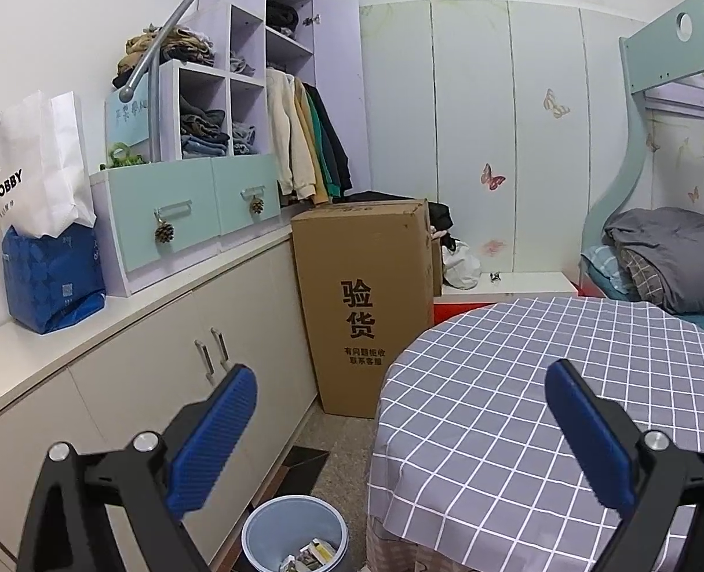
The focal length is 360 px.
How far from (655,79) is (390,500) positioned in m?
1.760

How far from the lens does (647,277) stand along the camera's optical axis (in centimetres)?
97.8

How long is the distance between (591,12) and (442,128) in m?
1.102

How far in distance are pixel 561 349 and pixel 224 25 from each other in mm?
1330

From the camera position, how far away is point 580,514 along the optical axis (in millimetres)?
210

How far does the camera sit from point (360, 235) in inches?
45.04

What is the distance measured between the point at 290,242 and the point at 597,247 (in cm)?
146.7

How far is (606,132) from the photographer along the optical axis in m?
1.324

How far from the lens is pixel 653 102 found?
3.722 ft

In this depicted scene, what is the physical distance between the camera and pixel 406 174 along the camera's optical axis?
1.722 meters

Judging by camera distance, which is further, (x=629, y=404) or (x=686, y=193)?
(x=686, y=193)

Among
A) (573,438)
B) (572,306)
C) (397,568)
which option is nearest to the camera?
(573,438)

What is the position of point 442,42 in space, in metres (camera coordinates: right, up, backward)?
(0.418, 1.212, -1.433)

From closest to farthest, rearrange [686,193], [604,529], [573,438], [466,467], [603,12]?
[573,438], [604,529], [466,467], [603,12], [686,193]

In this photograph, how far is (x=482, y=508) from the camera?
0.250 m

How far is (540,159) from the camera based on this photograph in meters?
1.496

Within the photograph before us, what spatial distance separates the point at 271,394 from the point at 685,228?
1878mm

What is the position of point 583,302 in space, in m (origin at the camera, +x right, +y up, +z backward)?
(0.450, -0.039, -0.591)

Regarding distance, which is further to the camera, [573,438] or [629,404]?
[629,404]

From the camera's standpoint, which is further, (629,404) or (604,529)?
(629,404)

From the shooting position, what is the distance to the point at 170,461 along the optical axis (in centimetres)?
6.8

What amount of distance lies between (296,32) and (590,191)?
1.748m

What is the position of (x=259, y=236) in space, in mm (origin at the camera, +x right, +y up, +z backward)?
(-334, 175, -1247)
